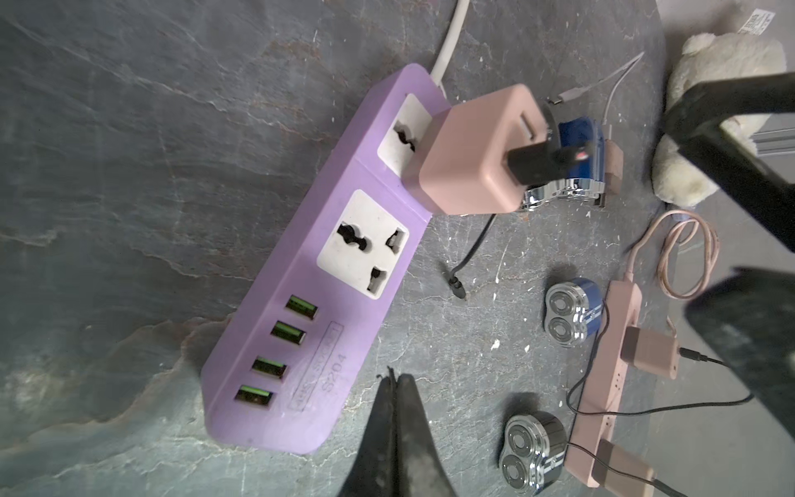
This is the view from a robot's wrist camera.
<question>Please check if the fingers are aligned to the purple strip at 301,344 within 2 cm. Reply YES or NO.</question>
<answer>NO</answer>
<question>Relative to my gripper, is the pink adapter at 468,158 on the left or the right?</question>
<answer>right</answer>
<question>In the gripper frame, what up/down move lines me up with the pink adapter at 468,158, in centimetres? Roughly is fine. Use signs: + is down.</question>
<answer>-7</answer>
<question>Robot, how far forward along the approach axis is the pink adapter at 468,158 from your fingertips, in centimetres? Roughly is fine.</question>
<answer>3</answer>
